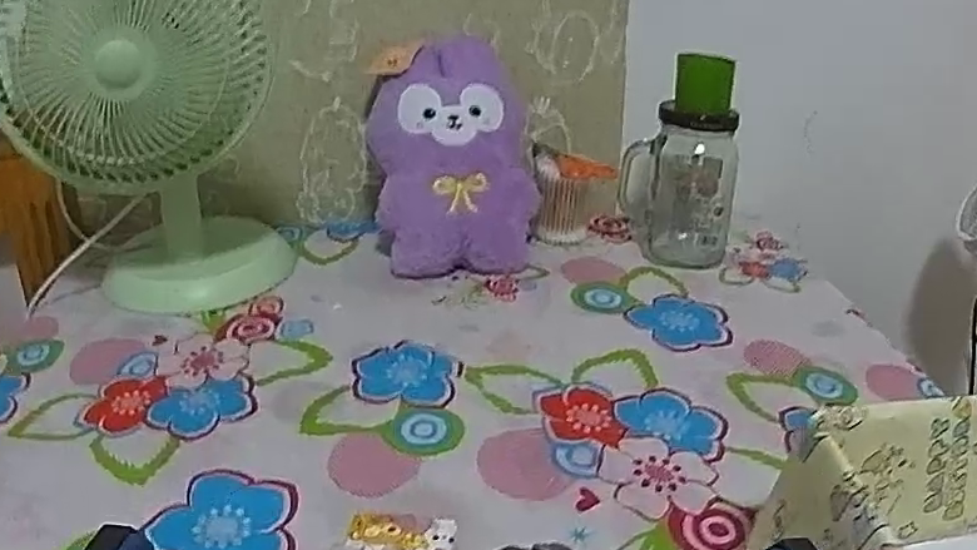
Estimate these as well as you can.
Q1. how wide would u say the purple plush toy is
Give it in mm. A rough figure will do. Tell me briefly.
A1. My estimate is 125 millimetres.

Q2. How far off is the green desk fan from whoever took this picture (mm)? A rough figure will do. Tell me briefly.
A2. 456 millimetres, roughly.

